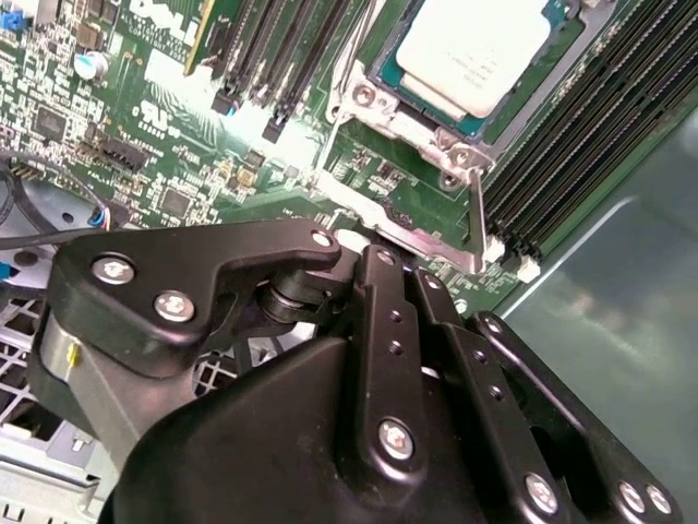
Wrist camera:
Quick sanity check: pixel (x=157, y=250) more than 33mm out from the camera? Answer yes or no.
Yes.

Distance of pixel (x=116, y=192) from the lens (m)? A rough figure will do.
That's 0.20m.

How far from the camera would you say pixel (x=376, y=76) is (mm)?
Looks like 161mm.

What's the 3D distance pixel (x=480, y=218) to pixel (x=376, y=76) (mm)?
Just about 72mm.

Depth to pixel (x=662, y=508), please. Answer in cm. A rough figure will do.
Roughly 8cm.

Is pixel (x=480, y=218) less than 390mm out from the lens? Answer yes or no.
Yes.

